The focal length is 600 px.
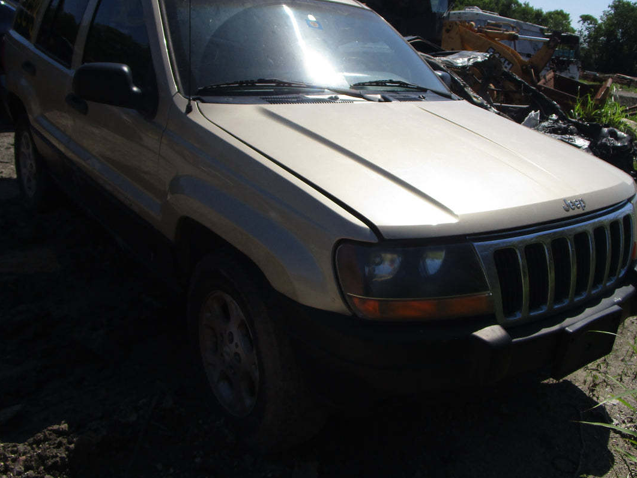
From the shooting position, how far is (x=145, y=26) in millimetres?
2890

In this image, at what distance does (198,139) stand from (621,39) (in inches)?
2456

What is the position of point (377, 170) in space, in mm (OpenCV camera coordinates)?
(218, -256, 2203)

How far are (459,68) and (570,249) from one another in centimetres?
661

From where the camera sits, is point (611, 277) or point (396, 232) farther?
point (611, 277)

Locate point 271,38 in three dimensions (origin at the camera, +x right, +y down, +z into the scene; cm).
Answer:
(-24, -100, 297)

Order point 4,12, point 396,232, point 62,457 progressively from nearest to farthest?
1. point 396,232
2. point 62,457
3. point 4,12

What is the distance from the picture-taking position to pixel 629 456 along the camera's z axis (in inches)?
99.6

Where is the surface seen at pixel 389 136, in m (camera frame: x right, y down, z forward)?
(0.30, -0.44, 2.54)

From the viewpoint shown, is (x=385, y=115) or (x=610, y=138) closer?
(x=385, y=115)

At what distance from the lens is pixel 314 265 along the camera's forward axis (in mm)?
1943

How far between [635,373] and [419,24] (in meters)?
11.6

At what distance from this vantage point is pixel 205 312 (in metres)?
2.61

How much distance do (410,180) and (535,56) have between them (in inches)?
398

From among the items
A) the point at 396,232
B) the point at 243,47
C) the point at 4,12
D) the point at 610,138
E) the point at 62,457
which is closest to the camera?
the point at 396,232

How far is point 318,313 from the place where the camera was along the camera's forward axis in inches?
76.9

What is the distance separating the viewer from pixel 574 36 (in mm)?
10242

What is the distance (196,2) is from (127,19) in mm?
426

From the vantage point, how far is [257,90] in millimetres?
2793

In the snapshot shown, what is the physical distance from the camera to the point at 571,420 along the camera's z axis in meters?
2.83

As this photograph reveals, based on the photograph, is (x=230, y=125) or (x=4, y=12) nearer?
(x=230, y=125)

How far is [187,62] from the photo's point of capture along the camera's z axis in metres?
2.74

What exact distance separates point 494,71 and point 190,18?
663cm
